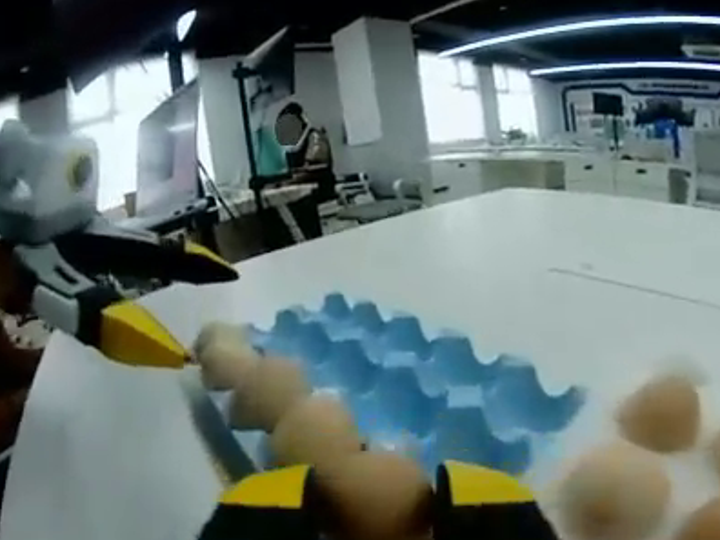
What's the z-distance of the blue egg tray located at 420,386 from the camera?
19.6 centimeters
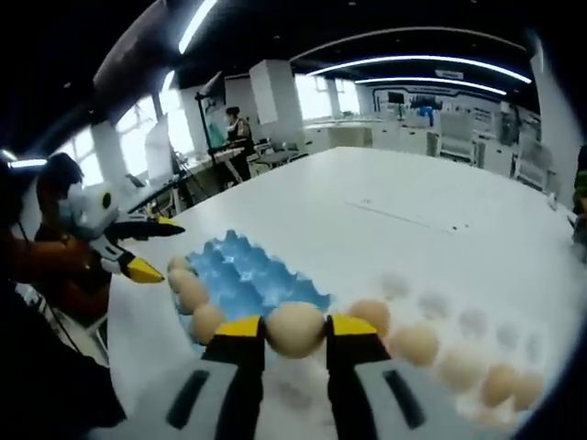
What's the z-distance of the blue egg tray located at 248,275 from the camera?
22.5 centimeters
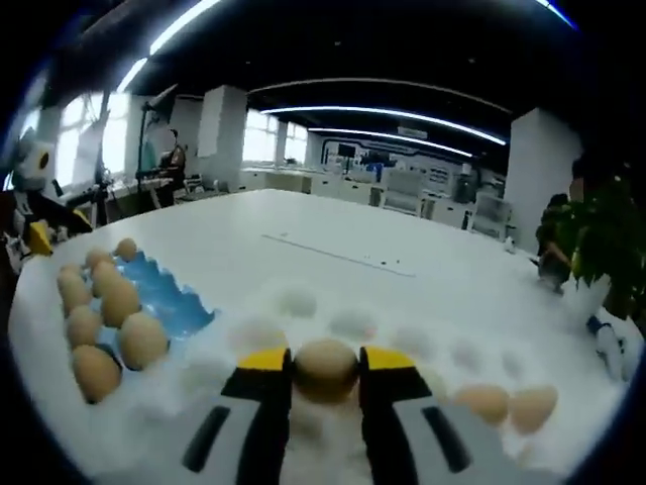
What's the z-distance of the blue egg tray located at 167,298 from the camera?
16.6 centimeters
